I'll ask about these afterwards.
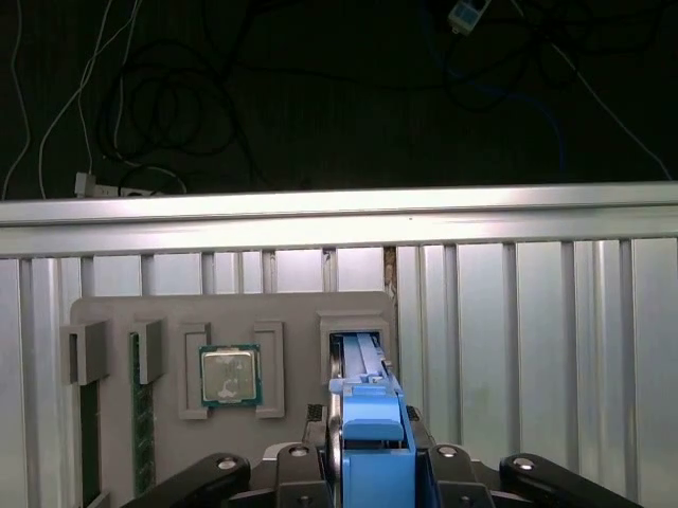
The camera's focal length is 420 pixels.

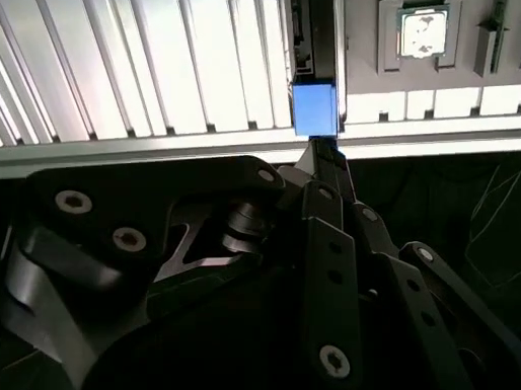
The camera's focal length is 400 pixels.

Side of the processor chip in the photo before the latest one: left.
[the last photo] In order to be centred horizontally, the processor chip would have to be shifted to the left.
